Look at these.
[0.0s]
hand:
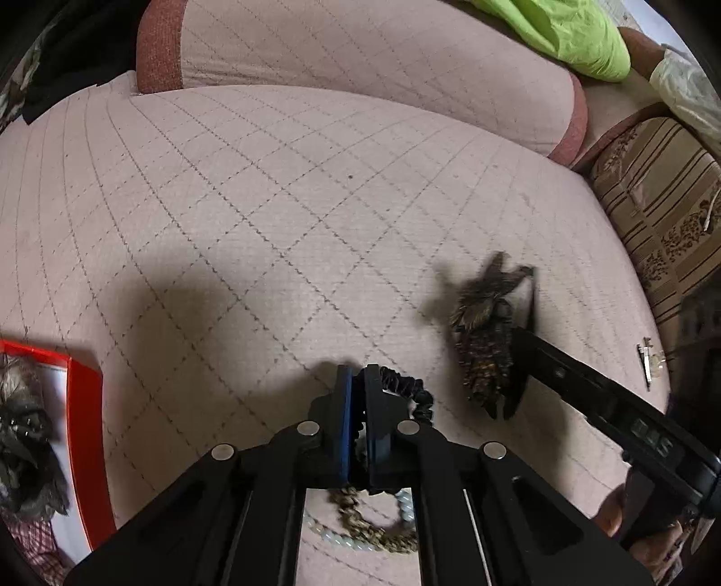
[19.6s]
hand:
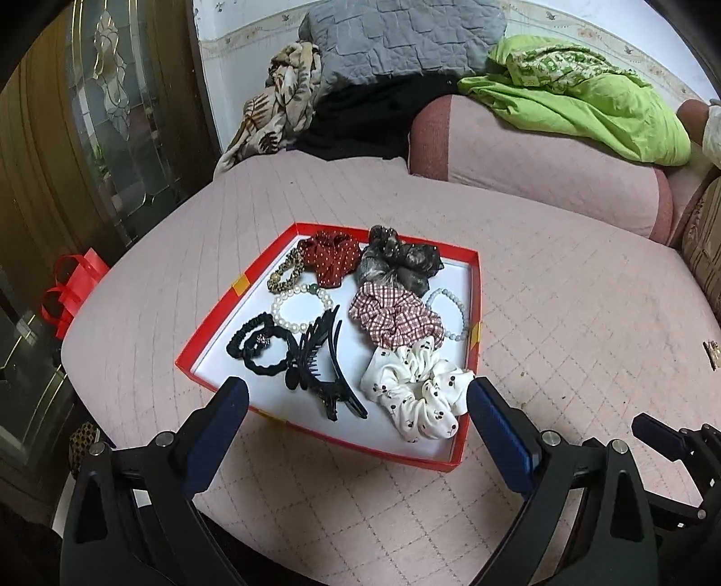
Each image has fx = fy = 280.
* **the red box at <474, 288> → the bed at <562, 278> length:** 169 mm
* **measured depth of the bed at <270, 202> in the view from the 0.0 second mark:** 158 mm
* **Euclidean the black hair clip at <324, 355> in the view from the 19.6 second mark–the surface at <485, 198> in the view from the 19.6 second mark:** 464 mm
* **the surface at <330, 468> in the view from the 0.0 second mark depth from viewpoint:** 63 mm
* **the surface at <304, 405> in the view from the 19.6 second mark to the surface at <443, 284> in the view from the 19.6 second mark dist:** 210 mm
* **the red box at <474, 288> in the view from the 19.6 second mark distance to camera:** 300 mm
